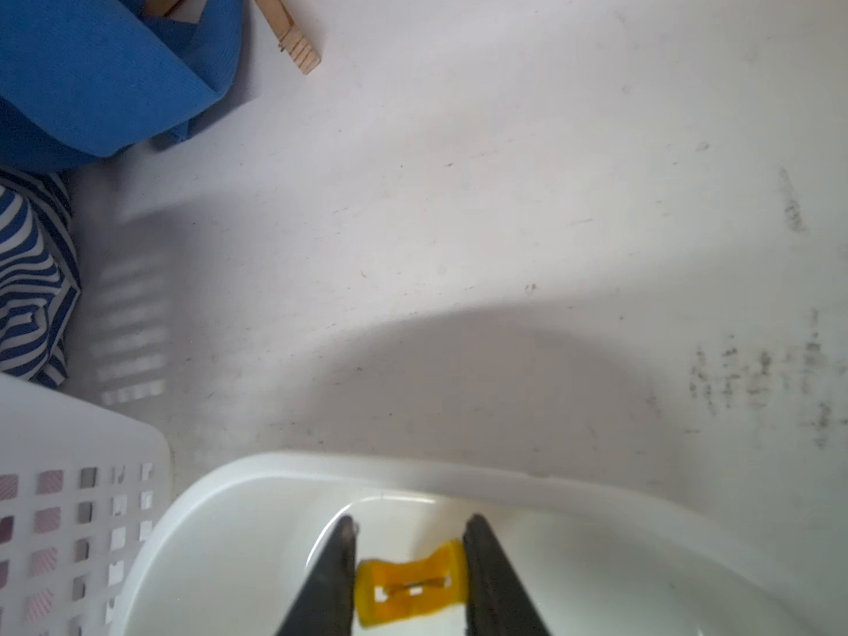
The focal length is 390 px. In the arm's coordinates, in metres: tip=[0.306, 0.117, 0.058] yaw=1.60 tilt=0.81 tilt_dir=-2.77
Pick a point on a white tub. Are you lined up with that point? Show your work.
White tub: pixel (269, 468)
Where the gripper would land if lowered vertically: (451, 505)
Gap right in the picture: about -0.031 m
Gap up in the picture: about 0.015 m
Picture right, in the arm's axes = (cos(yaw), sin(yaw)) = (cos(1.60), sin(1.60)) = (-0.029, 1.000)
Picture up, in the arm's axes = (-sin(yaw), cos(yaw)) = (-1.000, -0.029)
Move = gap right * picture right + gap up * picture up = -0.031 * (-0.029, 1.000) + 0.015 * (-1.000, -0.029) = (-0.014, -0.031) m
New position = tip + move = (0.306, 0.117) + (-0.014, -0.031) = (0.292, 0.086) m
Length of the move = sqrt((-0.014)^2 + (-0.031)^2) = 0.034 m
Lined up (within 0.02 m)? 0.034 >= 0.02, so no
